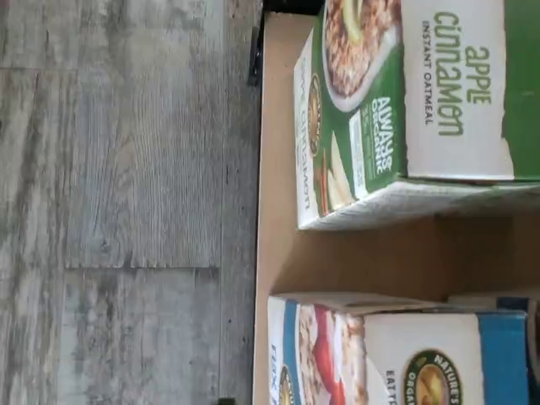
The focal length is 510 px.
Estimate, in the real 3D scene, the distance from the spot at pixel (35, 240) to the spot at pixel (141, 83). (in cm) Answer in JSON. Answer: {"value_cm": 16.7}
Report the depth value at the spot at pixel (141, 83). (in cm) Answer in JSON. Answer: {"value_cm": 46.8}
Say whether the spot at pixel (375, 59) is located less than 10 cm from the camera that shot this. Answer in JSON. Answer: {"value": false}
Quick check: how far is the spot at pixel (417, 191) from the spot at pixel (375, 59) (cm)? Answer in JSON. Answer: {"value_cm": 5.5}
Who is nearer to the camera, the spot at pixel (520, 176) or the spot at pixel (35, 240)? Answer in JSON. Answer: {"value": "spot at pixel (520, 176)"}
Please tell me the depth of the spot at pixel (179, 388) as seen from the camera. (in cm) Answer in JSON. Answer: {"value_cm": 43.2}
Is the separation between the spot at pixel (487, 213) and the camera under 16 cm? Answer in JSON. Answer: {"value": false}
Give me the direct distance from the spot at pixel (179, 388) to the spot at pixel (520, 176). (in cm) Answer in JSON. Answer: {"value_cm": 33.9}
